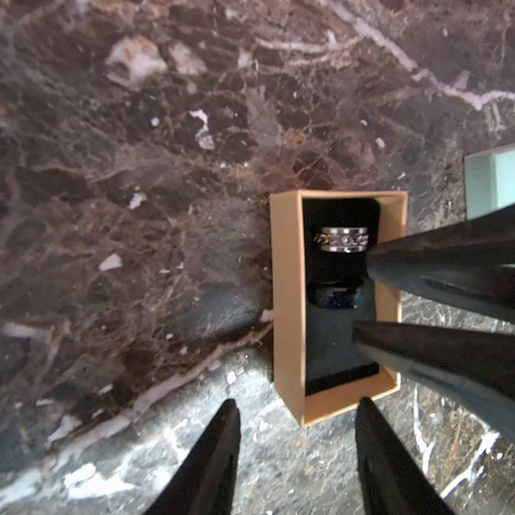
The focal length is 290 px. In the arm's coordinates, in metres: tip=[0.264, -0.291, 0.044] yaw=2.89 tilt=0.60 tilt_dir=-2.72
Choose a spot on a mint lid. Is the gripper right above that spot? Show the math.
Mint lid: pixel (505, 179)
Going straight down, the gripper lands at: (262, 373)
Gap right in the image ≈ 0.130 m
Gap up in the image ≈ 0.079 m
Image right, in the arm's axes = (cos(yaw), sin(yaw)) = (cos(2.89), sin(2.89)) = (-0.969, 0.249)
Image up, in the arm's axes = (-sin(yaw), cos(yaw)) = (-0.249, -0.969)
Move = gap right × image right + gap up × image up = 0.130 × (-0.969, 0.249) + 0.079 × (-0.249, -0.969) = (-0.146, -0.044) m
New position = tip + move = (0.264, -0.291) + (-0.146, -0.044) = (0.118, -0.335) m
Distance to move = √((-0.146)² + (-0.044)²) = 0.152 m
Lined up (within 0.02 m)? 0.152 ≥ 0.02, so no
